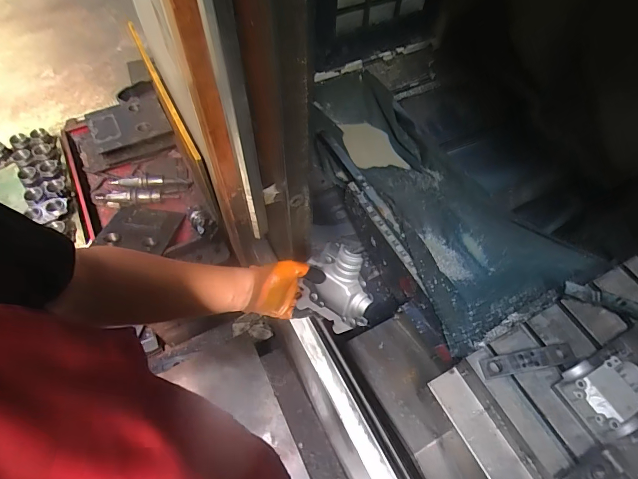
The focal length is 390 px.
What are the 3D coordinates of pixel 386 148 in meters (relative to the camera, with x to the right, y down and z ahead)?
(0.239, -0.322, 1.390)

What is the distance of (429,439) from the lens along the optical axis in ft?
3.17

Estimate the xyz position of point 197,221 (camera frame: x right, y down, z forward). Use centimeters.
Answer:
(-37.5, -5.7, 120.5)

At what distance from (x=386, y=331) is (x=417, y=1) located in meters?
1.17

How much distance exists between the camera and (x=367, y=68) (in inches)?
64.22

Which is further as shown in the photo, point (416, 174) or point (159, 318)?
point (416, 174)

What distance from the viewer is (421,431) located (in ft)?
3.23

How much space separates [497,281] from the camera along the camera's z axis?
42.89 inches

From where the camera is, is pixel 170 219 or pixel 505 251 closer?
pixel 505 251

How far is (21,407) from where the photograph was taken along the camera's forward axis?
0.753 feet

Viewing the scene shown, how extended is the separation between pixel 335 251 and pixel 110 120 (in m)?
1.19

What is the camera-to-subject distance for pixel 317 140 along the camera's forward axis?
49.60 inches

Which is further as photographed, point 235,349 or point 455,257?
point 235,349

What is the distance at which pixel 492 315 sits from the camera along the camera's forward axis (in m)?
0.98

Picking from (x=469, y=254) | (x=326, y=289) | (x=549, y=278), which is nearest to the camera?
(x=326, y=289)

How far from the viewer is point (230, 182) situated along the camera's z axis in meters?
0.81

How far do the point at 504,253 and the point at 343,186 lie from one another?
1.804 ft

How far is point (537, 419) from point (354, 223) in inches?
32.33

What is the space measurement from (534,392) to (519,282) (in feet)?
1.08

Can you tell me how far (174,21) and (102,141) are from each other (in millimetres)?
962

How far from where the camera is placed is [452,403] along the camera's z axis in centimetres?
86.5

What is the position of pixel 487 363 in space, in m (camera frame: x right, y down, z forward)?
(0.353, 0.260, 0.817)

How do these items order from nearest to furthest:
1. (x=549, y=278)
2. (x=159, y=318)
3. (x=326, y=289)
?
(x=159, y=318) < (x=326, y=289) < (x=549, y=278)
